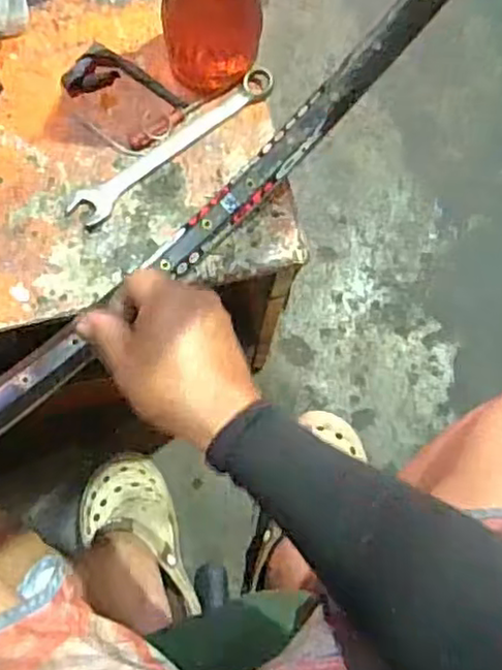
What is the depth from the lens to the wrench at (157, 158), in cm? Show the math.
Edges: (88, 210), (269, 71)
Physical span across the view ≈ 19.2 cm
Span in pixels = √((269 − 88)² + (210 − 71)²) = 228 px
Focal length ≈ 690 px
Depth = focal length × physical span ÷ span in pixels = 690 × 19.2 ÷ 228 = 58.1 cm
